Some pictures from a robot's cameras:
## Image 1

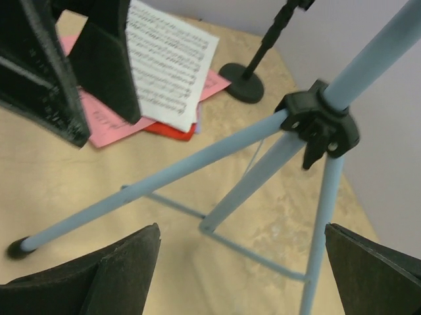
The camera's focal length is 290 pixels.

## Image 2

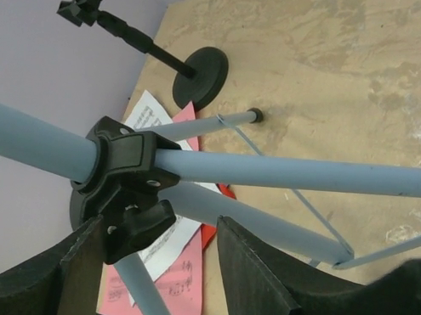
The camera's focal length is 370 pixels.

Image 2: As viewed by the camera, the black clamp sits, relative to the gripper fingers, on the left.
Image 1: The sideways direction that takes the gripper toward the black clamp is right.
